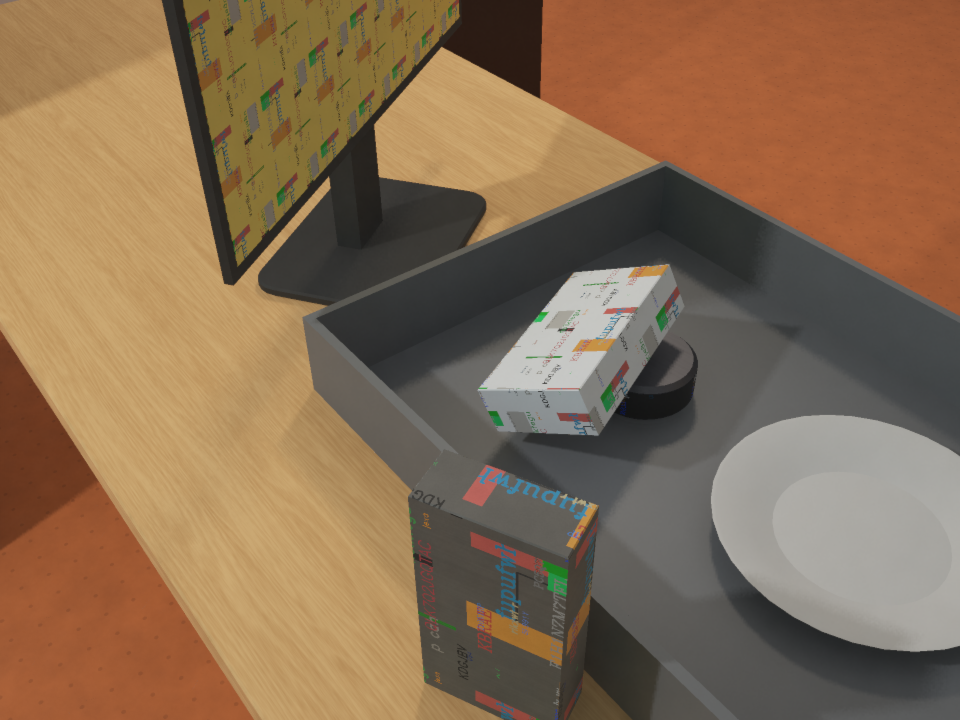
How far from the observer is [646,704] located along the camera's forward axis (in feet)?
1.87

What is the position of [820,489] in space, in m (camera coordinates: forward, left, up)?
(0.722, -0.247, -0.094)

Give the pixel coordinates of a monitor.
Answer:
[298, 125]

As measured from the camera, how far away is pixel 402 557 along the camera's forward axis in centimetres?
68.8

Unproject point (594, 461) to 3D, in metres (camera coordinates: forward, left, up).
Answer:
(0.752, -0.087, -0.077)

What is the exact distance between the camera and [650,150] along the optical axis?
2384 millimetres

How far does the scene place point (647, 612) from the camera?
2.123 ft

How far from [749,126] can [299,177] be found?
1.92 meters

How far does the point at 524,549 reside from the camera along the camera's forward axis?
48.4cm

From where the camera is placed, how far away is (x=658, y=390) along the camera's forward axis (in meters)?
0.76

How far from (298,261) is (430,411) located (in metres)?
0.24

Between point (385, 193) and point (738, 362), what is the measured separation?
418 mm

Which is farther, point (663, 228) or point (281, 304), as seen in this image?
point (663, 228)

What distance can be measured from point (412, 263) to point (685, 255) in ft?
0.86

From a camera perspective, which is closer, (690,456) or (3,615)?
(690,456)

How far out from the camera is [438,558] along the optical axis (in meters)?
0.52

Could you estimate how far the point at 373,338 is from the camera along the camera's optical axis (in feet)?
2.71

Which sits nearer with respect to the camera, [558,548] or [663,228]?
[558,548]
